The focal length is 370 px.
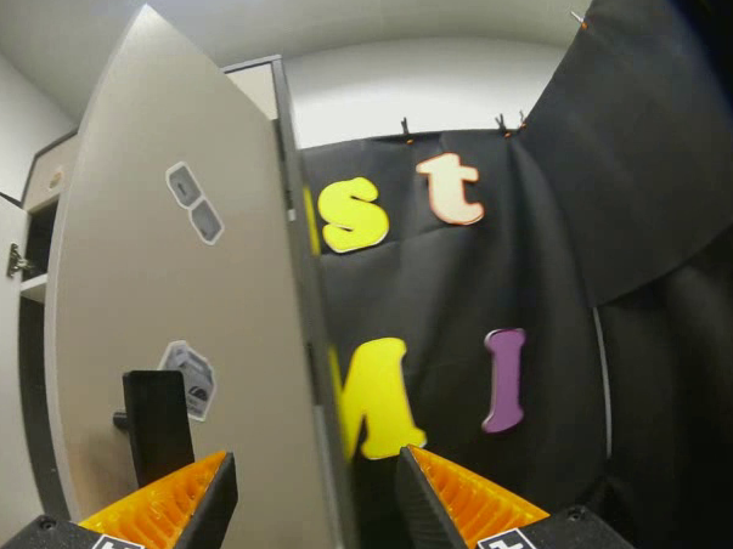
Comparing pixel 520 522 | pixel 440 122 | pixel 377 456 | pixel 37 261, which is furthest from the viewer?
pixel 440 122

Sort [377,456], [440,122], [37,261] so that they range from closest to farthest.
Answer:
[37,261] → [377,456] → [440,122]

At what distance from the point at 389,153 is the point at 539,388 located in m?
0.808

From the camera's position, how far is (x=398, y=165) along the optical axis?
98.7 centimetres

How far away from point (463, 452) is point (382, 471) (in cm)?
20.4

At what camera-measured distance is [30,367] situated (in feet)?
1.290

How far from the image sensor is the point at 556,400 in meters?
0.793

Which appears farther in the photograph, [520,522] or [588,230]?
[588,230]

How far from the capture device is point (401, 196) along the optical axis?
95.7 centimetres

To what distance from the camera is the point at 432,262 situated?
0.875 meters

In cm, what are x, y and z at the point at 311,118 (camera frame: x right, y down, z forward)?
(-14.9, -58.0, 107.4)

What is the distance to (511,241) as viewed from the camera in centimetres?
90.9

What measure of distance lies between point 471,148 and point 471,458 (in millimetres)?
953

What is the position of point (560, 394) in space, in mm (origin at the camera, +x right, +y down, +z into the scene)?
(520, 316, 795)

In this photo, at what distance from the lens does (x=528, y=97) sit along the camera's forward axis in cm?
111.6

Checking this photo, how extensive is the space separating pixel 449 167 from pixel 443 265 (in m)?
0.339

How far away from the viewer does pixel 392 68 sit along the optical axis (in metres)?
1.183

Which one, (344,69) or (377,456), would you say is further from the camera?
(344,69)

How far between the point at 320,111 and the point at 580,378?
1.172 m

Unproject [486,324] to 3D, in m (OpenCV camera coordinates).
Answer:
(0.295, 0.127, 0.849)

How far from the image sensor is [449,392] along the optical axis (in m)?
0.800

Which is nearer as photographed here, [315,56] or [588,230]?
[588,230]

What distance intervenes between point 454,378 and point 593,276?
509 mm
